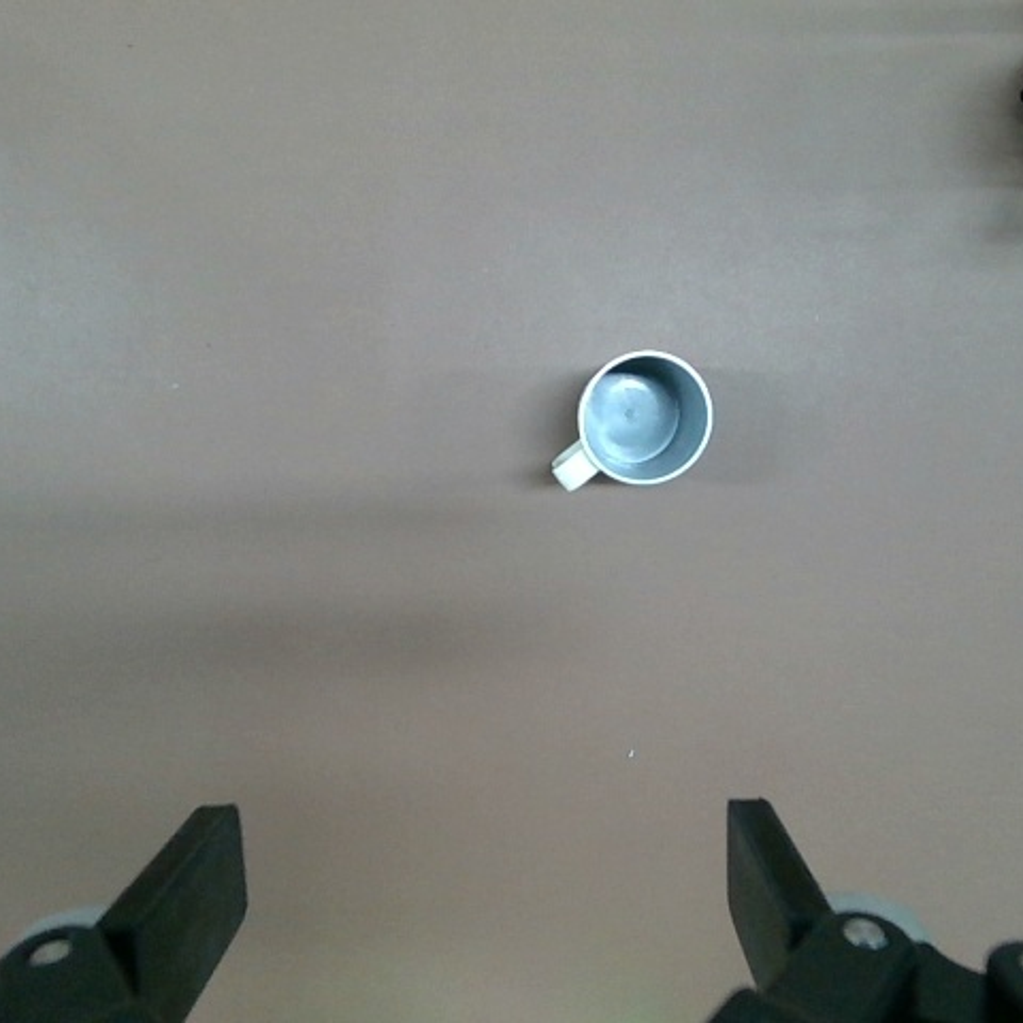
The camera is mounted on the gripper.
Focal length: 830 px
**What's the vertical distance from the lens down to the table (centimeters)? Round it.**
The camera is at 60 cm.

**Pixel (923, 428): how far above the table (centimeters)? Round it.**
Its height is 0 cm.

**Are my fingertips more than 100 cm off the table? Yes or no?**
No.

